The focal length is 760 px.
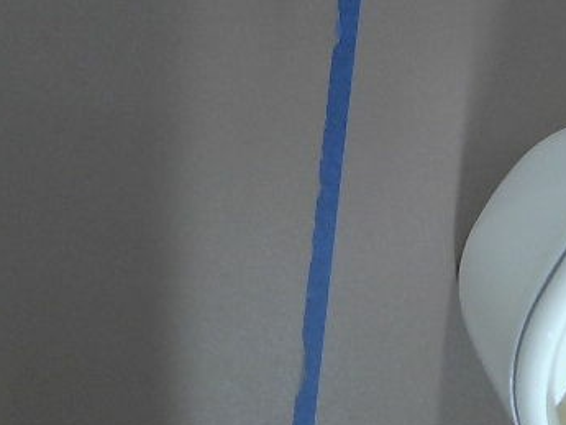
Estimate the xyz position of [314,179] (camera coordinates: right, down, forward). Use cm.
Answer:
(1.4, -1.5, 33.9)

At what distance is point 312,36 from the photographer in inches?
12.92

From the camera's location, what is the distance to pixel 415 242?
0.342m

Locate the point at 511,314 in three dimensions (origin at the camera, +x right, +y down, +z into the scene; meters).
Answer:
(0.072, 0.032, 0.236)

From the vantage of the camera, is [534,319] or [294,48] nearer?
[534,319]

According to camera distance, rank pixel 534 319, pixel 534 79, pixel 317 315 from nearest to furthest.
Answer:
pixel 534 319 < pixel 534 79 < pixel 317 315

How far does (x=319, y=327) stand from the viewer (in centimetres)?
35.0

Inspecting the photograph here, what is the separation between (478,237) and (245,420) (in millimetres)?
136

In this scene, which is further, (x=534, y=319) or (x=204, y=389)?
(x=204, y=389)

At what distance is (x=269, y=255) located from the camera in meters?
0.345

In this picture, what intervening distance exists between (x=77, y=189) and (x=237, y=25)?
3.90 inches

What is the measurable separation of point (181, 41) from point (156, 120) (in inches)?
1.40

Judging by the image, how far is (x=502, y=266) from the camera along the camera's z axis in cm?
26.4

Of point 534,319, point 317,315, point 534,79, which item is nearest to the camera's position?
point 534,319

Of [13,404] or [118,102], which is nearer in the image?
[118,102]

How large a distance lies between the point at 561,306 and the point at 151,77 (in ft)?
0.660

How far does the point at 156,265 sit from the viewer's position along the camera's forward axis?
0.347 meters

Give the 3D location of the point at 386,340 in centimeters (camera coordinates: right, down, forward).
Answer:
(4.8, 5.9, 35.0)

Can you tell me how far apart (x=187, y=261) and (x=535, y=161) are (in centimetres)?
15.8

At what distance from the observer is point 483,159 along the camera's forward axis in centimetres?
33.5

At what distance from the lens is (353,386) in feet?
1.160

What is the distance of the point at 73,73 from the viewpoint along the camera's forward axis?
0.334 m

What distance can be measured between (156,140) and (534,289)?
7.14 inches
